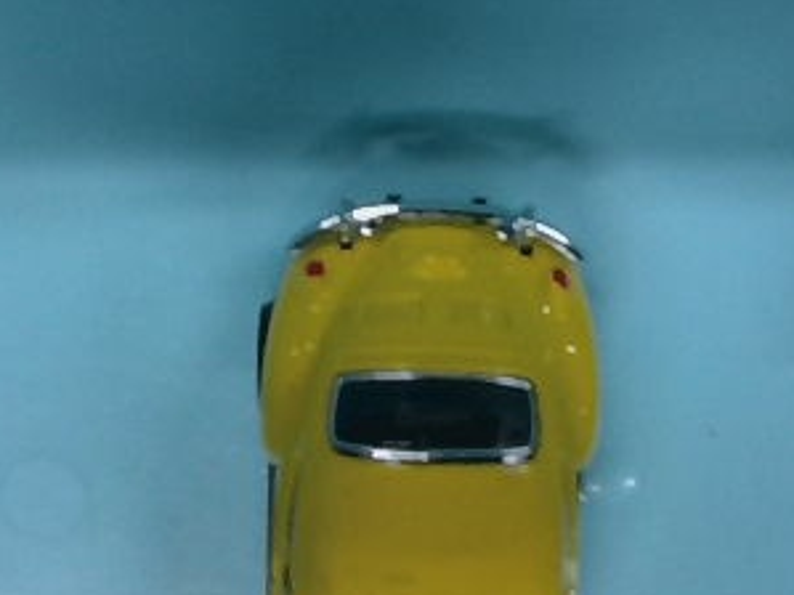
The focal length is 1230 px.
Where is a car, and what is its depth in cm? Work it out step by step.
Position in the image: (428, 336)
Edges: (269, 542), (577, 546)
Span in pixels = √((577 - 269)² + (546 - 542)²) = 308 px
True span ≈ 4.0 cm
Distance from the camera = focal length × true span / span in pixels = 1230 × 4.0 / 308 = 16.0 cm
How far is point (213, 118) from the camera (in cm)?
17.5
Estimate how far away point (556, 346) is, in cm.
15.7
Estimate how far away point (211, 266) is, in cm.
18.1
